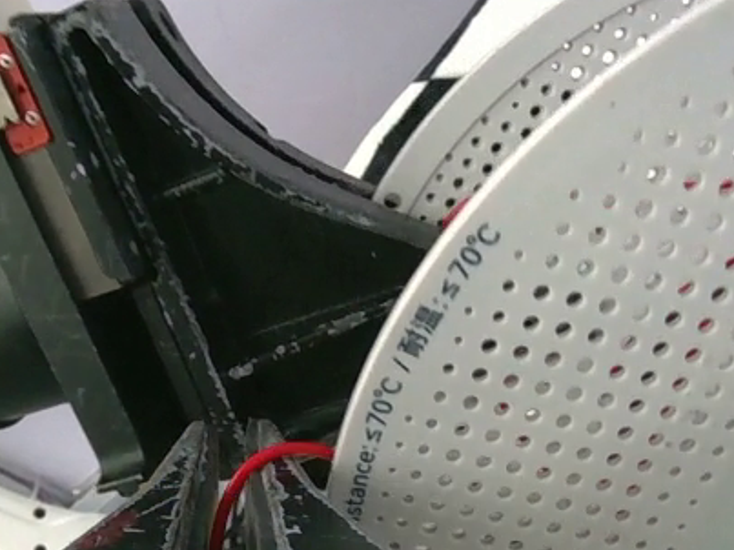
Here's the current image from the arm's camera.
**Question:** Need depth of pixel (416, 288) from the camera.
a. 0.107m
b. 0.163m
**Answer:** a

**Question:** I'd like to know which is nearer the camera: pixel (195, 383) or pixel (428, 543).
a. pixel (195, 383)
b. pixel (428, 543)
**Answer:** b

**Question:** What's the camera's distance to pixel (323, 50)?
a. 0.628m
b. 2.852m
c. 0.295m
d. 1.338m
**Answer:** a

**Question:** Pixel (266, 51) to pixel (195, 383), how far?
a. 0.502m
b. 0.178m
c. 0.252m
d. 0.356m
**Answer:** a

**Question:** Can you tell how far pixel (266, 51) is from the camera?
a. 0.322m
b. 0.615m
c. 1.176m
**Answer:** b

